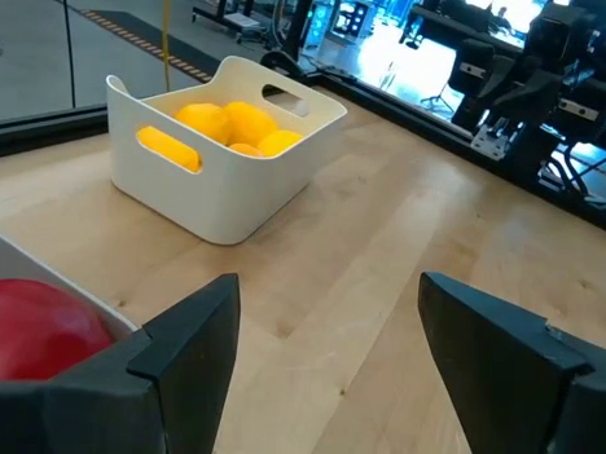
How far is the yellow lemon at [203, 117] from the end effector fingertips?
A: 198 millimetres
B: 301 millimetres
B

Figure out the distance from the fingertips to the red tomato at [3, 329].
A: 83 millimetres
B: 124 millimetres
A

